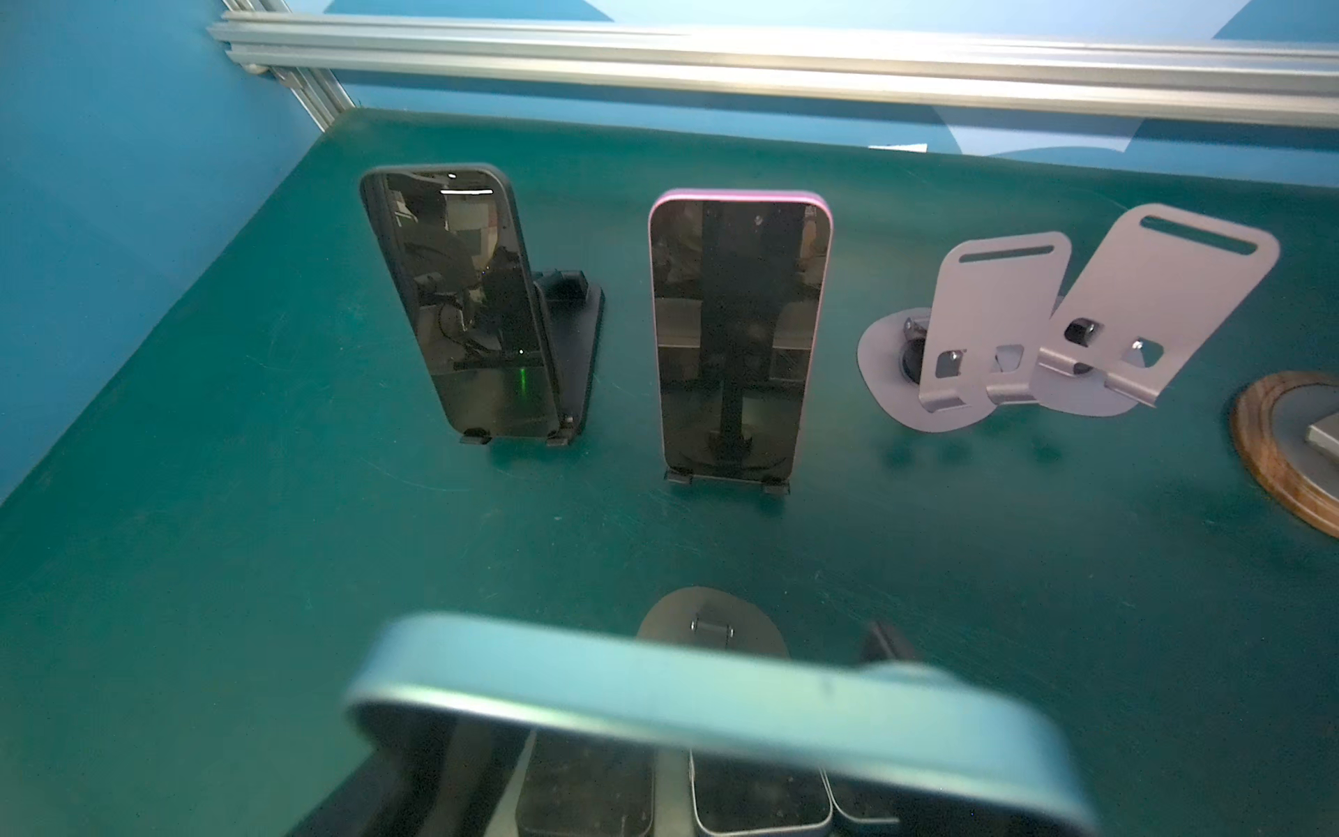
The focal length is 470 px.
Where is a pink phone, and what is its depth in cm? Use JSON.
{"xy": [741, 248], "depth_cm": 18.4}
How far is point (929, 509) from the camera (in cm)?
26.2
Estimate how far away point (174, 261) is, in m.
0.42
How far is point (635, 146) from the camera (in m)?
0.43
